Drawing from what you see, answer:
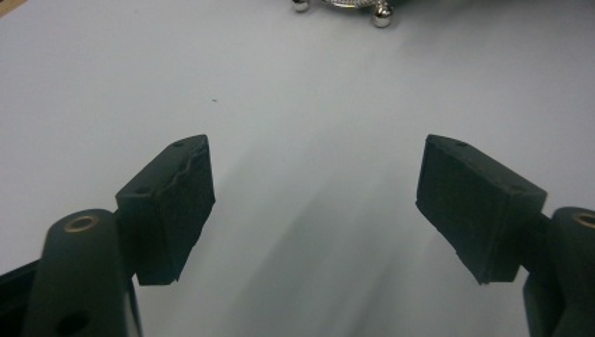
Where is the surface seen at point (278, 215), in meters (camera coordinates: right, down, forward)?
(-0.008, 0.020, 0.132)

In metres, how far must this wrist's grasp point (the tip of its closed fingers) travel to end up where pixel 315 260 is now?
0.043

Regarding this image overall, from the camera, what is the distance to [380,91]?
0.526 ft

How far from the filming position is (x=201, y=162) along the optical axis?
0.092m

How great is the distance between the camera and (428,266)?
0.112 meters

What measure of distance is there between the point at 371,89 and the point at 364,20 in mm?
61

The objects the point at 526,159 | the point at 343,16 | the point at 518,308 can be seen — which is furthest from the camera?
the point at 343,16

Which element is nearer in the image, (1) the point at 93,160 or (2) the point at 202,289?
(2) the point at 202,289

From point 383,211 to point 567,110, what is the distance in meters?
0.099

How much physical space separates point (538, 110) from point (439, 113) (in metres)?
0.043

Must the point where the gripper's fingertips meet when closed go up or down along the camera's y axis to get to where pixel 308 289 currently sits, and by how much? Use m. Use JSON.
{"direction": "down", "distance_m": 0.050}

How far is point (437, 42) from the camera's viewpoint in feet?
0.568

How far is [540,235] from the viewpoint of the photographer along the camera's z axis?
69 millimetres

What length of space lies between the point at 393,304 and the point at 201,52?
7.26 inches

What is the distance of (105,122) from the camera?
0.180 m

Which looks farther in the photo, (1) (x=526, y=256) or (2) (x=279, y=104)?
(2) (x=279, y=104)

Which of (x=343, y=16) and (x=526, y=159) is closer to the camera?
(x=526, y=159)

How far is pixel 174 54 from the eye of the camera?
20.4cm

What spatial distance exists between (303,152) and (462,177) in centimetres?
7.7

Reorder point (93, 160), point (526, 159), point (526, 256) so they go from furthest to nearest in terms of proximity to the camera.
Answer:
point (93, 160) > point (526, 159) > point (526, 256)

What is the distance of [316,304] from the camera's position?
111 millimetres

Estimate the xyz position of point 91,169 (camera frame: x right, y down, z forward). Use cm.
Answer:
(-11.0, 0.0, 16.2)

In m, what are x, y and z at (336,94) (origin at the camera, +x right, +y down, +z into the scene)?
(0.021, -0.040, 0.164)

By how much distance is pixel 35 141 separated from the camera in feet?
0.592

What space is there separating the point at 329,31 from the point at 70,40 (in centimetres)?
20.1

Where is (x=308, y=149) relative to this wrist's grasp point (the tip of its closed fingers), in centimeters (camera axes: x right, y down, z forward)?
(0.0, -0.5, 4.0)

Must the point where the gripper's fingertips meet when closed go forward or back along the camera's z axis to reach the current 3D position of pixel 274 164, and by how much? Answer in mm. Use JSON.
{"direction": "forward", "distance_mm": 39}
